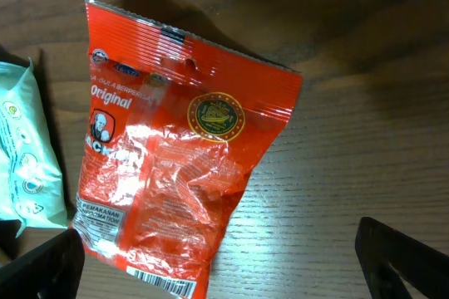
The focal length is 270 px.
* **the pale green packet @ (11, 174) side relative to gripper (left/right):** Left.
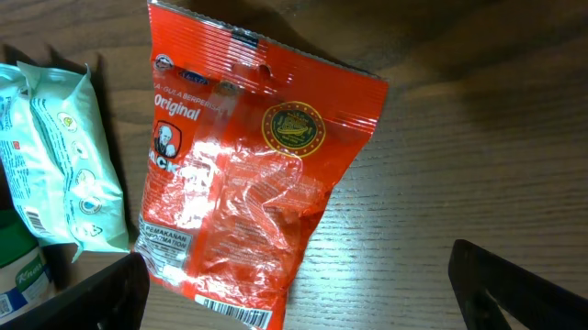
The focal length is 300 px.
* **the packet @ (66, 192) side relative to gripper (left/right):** Left.
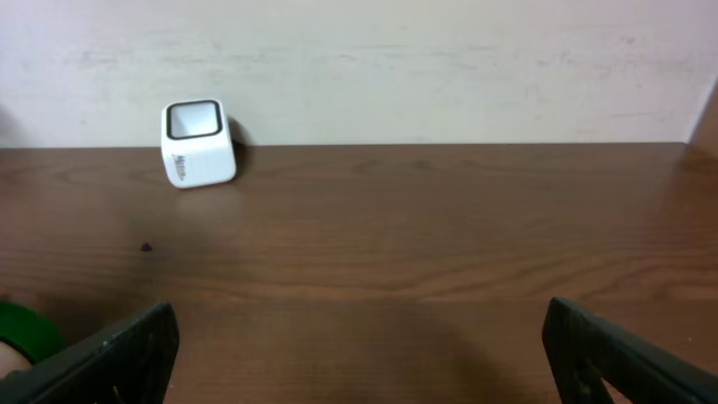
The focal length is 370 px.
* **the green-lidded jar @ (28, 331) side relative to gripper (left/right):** Left.
